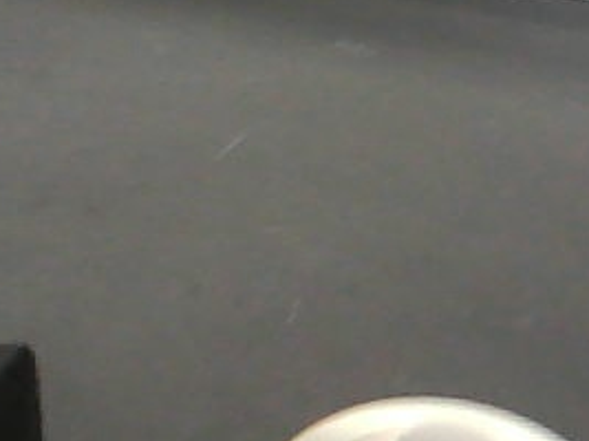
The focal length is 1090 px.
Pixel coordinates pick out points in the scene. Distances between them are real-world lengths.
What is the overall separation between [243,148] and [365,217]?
0.085m

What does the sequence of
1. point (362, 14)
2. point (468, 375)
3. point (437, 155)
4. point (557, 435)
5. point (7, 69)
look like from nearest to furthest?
point (557, 435) → point (468, 375) → point (437, 155) → point (7, 69) → point (362, 14)

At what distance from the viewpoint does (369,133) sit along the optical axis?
563 mm

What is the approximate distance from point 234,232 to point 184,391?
0.345 ft

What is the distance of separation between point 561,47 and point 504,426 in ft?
1.546

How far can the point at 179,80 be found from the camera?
0.615 meters

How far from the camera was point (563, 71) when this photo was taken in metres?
0.638

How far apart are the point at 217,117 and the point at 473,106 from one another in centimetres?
14.0

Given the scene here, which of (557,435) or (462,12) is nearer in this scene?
(557,435)

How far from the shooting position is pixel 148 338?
0.411 metres

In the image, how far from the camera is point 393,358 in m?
0.403

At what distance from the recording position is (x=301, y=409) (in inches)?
14.92

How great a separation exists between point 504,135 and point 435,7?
19.3cm

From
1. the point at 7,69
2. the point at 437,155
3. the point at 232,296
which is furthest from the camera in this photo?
the point at 7,69

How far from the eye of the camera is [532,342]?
1.349 ft

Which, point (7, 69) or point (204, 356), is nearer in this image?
point (204, 356)

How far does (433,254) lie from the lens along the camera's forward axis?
0.463m

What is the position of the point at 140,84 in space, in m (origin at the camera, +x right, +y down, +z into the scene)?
(-0.084, -0.075, 0.607)

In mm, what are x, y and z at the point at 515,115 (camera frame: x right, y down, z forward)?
(120, -57, 586)

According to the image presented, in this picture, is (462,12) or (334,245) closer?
(334,245)

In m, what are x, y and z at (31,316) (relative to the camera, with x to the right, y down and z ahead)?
(-0.097, 0.035, 0.422)

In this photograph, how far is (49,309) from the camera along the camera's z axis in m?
0.425

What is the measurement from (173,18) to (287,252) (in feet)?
0.927
